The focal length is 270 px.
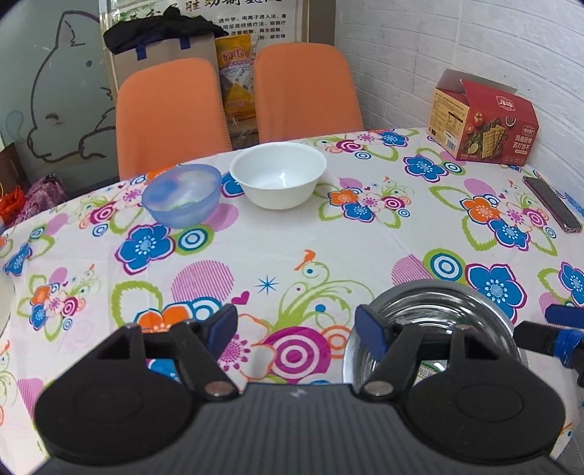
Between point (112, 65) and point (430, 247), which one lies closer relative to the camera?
point (430, 247)

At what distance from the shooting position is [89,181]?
112.3 centimetres

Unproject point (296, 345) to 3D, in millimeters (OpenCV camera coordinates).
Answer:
(-3, 80, 203)

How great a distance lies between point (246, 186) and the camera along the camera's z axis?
10.92 inches

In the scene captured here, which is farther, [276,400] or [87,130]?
[87,130]

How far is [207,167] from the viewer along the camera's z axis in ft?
1.03

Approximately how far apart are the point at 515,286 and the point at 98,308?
0.45 metres

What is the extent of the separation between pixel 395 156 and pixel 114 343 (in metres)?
0.45

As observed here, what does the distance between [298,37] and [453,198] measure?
1.16 metres

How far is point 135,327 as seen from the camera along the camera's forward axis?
83 millimetres

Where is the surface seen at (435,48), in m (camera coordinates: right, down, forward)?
(0.395, -0.571, 0.575)

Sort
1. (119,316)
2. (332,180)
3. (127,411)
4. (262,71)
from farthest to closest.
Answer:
(262,71) → (332,180) → (119,316) → (127,411)

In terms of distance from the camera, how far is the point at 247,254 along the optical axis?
27.1 cm

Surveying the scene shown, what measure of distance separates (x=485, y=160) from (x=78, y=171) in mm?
1699

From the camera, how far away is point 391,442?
0.138ft

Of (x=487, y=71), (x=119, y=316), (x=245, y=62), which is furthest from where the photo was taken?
(x=245, y=62)

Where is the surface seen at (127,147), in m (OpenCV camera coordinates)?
(-0.529, -0.292, 0.668)

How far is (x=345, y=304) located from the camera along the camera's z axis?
0.23m

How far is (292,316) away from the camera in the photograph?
22.2 cm

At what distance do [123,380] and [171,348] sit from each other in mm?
28

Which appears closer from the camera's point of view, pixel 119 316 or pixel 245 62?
pixel 119 316

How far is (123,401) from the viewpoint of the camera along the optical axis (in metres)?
0.05

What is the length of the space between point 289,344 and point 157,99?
783 millimetres
